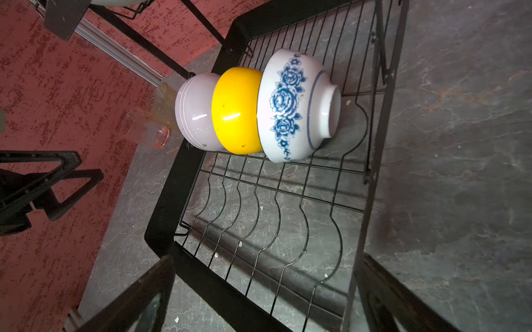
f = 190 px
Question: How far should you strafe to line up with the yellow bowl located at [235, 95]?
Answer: 2.8 cm to the left

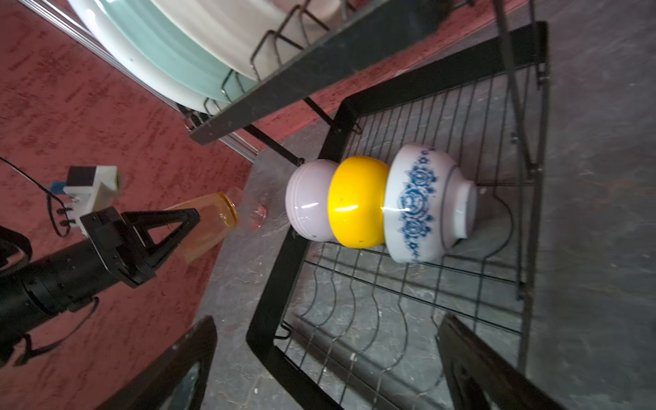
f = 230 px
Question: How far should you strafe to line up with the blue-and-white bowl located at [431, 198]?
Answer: 8.9 cm to the right

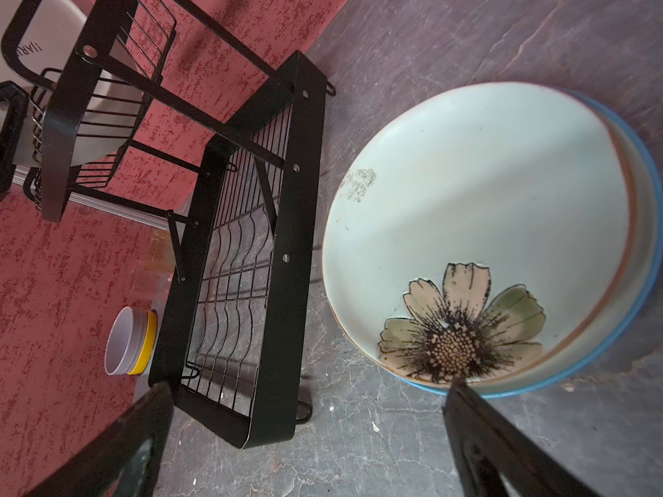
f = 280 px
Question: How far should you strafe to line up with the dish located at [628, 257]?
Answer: 14.7 cm to the right

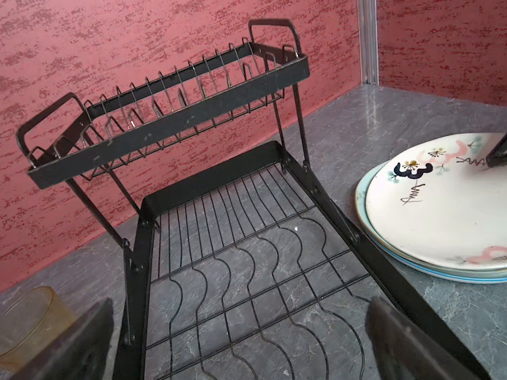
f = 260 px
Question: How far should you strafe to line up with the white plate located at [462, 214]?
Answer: 28.3 cm to the right

